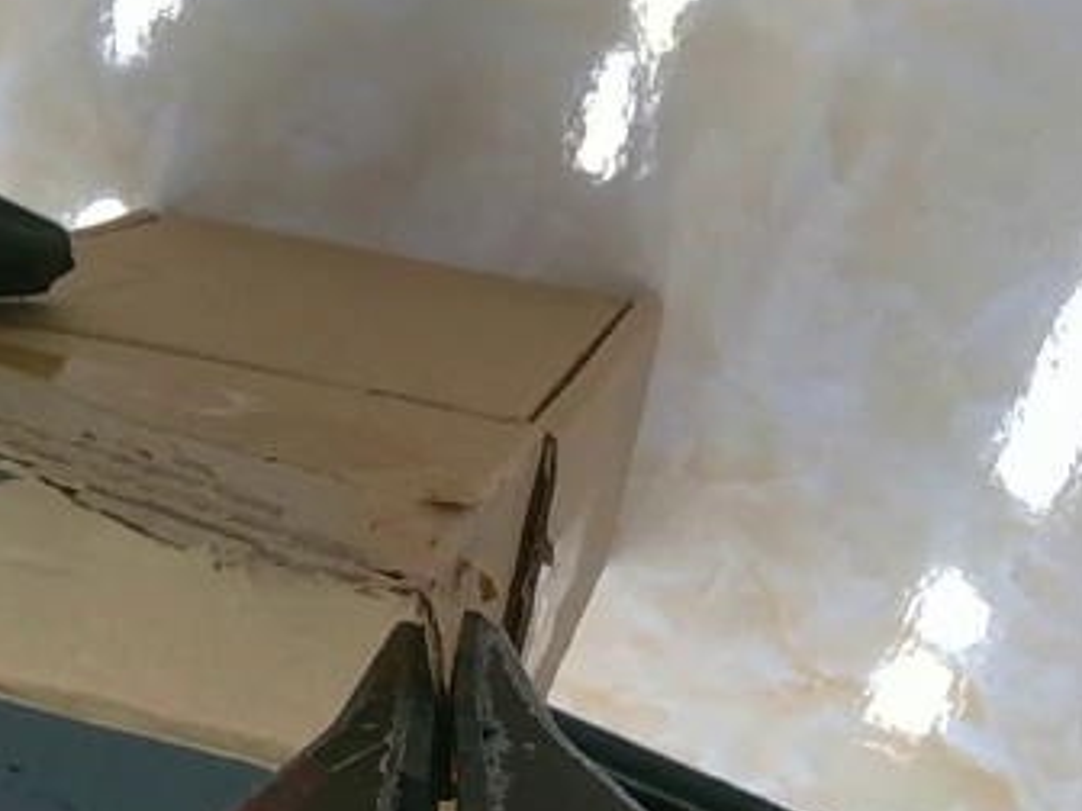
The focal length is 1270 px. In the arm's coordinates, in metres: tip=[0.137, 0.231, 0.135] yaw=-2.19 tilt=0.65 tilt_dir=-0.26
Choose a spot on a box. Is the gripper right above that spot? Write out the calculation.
Box: at (278, 445)
Where the gripper would land: (505, 566)
Offset right in the picture ≈ -0.017 m
Offset up in the picture ≈ 0.026 m
Picture right, in the arm's axes = (cos(yaw), sin(yaw)) = (cos(-2.19), sin(-2.19)) = (-0.580, -0.814)
Picture up, in the arm's axes = (-sin(yaw), cos(yaw)) = (0.814, -0.580)
Move = offset right × picture right + offset up × picture up = -0.017 × (-0.580, -0.814) + 0.026 × (0.814, -0.580) = (0.031, -0.001) m
Goal = tip + move = (0.137, 0.231) + (0.031, -0.001) = (0.168, 0.230) m
Length of the move = √(0.031² + (-0.001)²) = 0.031 m
Lined up (within 0.02 m)? 0.031 ≥ 0.02, so no
